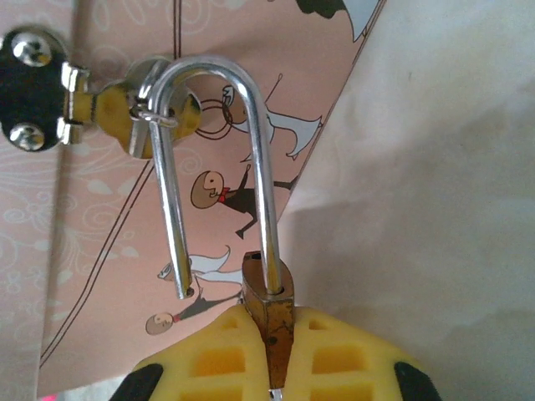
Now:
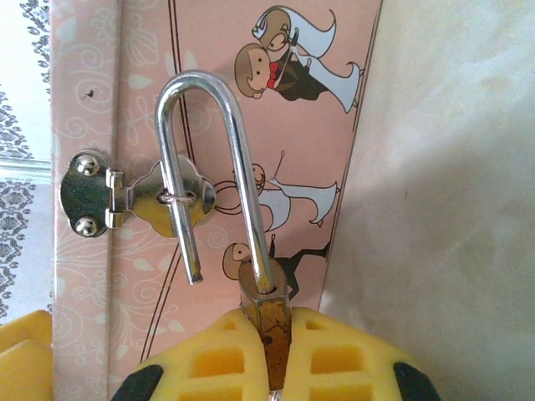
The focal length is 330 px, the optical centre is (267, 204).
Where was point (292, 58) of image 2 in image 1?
out of view
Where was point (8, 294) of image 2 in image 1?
out of view
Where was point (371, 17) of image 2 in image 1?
out of view
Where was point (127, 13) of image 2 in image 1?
out of view
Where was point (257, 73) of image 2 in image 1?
out of view
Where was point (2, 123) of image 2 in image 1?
out of view
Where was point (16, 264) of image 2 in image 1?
out of view
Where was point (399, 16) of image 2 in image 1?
out of view
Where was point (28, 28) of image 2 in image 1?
out of view
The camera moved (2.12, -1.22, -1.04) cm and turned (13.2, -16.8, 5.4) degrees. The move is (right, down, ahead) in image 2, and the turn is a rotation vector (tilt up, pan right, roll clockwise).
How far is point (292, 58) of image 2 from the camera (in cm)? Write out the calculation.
Same point in image 1: out of view, so can't triangulate
Estimated depth ≈ 9.7 cm
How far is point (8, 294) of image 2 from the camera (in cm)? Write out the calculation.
Same point in image 1: out of view, so can't triangulate
Estimated depth ≈ 63.8 cm
